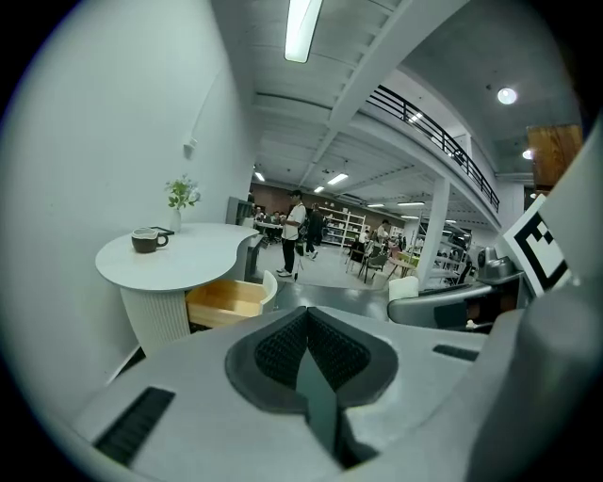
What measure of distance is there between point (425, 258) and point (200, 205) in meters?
3.662

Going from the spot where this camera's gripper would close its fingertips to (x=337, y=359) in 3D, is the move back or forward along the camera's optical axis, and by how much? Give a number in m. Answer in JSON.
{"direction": "back", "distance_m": 0.039}

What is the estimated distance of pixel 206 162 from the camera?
3.285 feet

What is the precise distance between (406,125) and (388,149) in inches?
19.51

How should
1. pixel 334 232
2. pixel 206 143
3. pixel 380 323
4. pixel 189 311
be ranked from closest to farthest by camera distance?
pixel 380 323 → pixel 189 311 → pixel 206 143 → pixel 334 232

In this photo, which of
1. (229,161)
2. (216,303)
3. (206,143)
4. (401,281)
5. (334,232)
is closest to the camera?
(401,281)

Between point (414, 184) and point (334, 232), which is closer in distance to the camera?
point (414, 184)

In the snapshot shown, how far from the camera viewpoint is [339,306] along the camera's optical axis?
1.628m

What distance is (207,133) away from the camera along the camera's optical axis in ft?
2.837

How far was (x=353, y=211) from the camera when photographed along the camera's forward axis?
487.5cm

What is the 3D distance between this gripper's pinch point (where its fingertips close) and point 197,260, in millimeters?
493

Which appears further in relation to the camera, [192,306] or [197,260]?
[197,260]

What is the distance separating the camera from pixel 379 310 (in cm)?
166.2

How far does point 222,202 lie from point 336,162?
121.34 inches

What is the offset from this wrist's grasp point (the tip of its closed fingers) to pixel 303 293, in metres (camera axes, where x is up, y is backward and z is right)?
(-0.649, -1.664, -0.005)

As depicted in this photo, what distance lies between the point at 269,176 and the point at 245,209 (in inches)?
121.99

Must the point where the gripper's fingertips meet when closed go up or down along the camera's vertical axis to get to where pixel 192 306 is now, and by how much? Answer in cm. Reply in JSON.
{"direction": "down", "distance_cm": 16.7}

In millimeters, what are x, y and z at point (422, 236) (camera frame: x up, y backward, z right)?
(55, -2783, 2793)

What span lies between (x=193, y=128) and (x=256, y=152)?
194.6 cm

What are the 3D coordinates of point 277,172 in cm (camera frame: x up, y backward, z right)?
(231.2, -464.5, -90.7)

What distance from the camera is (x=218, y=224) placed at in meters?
1.153

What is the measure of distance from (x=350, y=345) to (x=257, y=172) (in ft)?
17.438

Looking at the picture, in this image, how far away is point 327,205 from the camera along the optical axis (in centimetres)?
496.9

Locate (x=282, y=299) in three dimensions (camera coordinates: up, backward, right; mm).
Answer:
(-689, -1530, -242)

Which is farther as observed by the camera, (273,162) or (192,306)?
(273,162)

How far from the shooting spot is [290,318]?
0.085m

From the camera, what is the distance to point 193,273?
34.3cm
